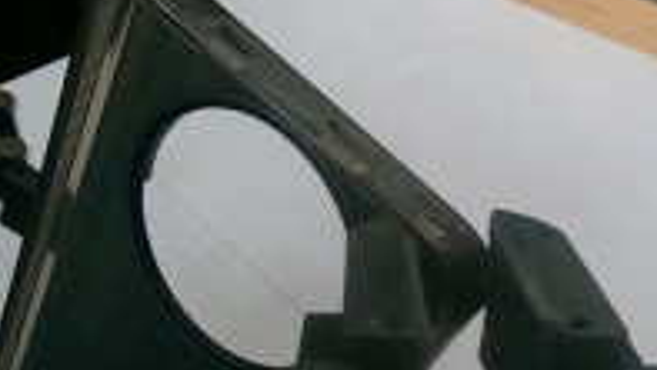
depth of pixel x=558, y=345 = 7 cm
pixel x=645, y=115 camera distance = 43 cm
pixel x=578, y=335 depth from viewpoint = 7 cm
